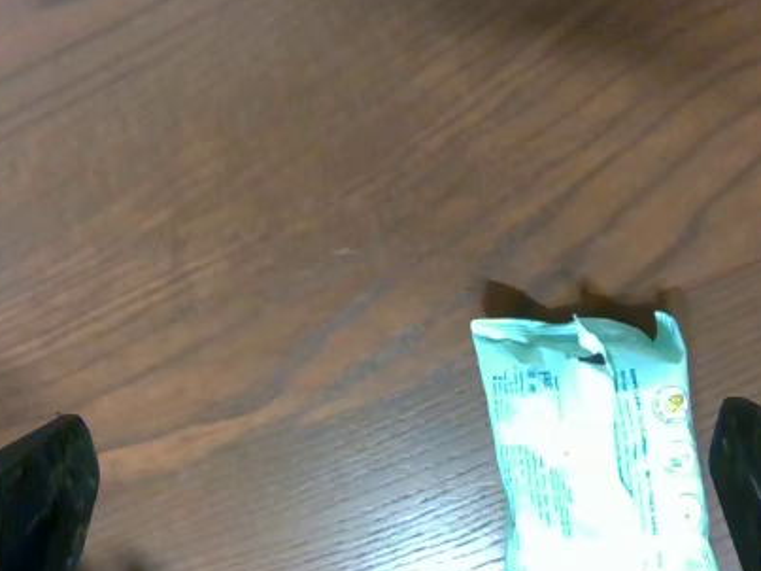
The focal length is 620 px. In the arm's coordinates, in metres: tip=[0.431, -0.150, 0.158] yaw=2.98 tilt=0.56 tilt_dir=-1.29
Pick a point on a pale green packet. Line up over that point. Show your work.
Pale green packet: pixel (586, 382)
Where the gripper would land: (490, 356)
Gap right in the image ~ 0.036 m
Gap up in the image ~ -0.007 m
Image right, in the arm's axes = (cos(yaw), sin(yaw)) = (cos(2.98), sin(2.98)) = (-0.987, 0.161)
Image up, in the arm's axes = (-sin(yaw), cos(yaw)) = (-0.161, -0.987)
Move = gap right * image right + gap up * image up = 0.036 * (-0.987, 0.161) + (-0.007) * (-0.161, -0.987) = (-0.034, 0.013) m
New position = tip + move = (0.431, -0.150) + (-0.034, 0.013) = (0.397, -0.137) m
Distance to move = sqrt((-0.034)**2 + 0.013**2) = 0.036 m
Lined up before the move (within 0.02 m)? 0.036 >= 0.02, so no
